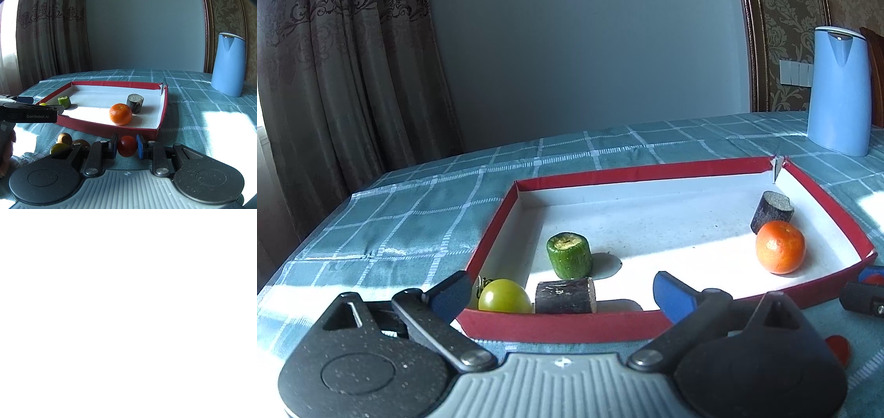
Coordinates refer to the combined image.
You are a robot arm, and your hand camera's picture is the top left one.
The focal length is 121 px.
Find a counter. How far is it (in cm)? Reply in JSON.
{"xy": [201, 111], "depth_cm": 24.6}
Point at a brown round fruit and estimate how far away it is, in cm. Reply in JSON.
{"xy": [64, 139], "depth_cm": 15.5}
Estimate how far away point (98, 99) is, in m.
0.328
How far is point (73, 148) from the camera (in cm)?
8.0
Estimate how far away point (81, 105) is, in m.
0.305
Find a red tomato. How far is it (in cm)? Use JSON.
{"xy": [127, 145], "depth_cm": 11.7}
